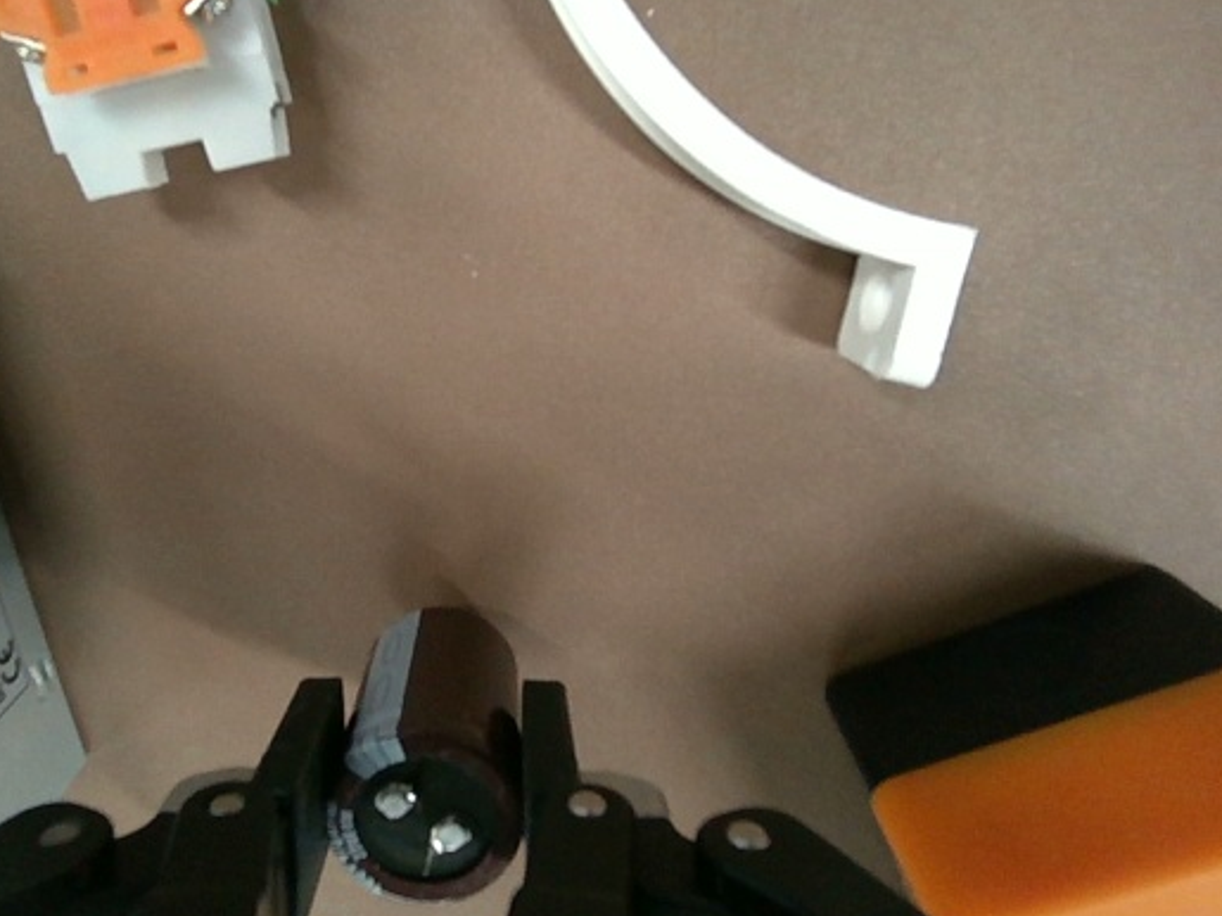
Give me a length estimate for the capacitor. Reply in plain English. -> It's about 5cm long.
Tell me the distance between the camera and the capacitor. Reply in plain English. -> That's 13cm.
